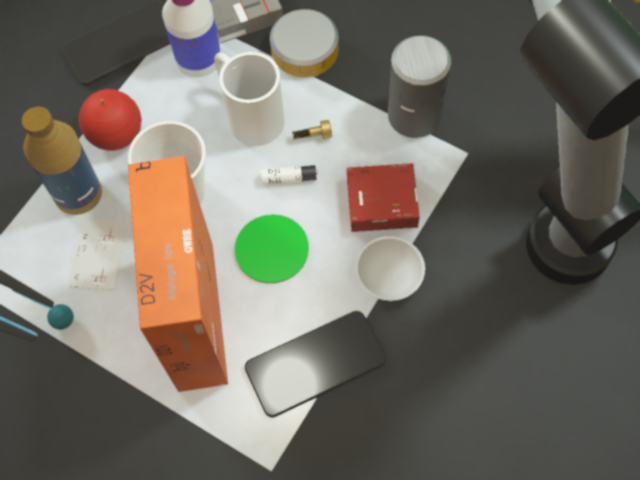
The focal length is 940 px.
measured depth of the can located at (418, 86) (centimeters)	104.2
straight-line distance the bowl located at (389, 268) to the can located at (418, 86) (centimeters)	20.6
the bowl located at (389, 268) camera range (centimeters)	107.2
